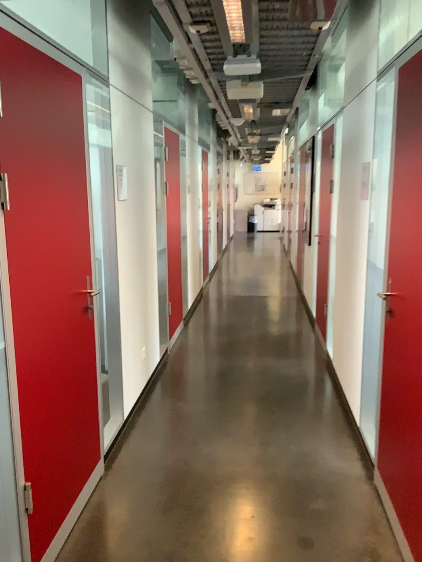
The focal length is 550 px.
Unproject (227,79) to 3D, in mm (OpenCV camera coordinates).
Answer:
(115, -1377, 3803)

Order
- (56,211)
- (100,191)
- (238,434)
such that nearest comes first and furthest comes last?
(56,211), (100,191), (238,434)

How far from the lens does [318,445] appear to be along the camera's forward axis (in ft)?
11.1

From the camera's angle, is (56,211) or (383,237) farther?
(383,237)

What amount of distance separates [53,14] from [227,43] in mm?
2217

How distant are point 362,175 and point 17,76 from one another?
7.66 feet

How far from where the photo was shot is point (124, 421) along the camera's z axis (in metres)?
3.69

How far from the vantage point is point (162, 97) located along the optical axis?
188 inches

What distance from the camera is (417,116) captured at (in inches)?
85.9

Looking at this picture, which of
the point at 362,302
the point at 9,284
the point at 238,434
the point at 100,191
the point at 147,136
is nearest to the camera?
the point at 9,284

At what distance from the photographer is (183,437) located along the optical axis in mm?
3515

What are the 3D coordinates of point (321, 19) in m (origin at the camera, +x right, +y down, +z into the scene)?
(0.44, -1.05, 2.24)

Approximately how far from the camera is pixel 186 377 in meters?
4.55

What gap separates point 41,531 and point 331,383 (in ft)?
9.16

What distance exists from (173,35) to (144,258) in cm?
179

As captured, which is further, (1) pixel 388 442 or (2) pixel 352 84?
(2) pixel 352 84

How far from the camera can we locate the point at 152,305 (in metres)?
4.52

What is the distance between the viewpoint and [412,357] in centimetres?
227

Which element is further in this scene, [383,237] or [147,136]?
[147,136]

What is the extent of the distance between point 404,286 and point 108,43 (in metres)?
2.19

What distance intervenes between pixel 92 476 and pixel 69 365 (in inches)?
29.8

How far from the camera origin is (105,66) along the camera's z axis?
320 centimetres

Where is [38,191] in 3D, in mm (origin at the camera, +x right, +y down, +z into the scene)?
(-675, -351, 2171)
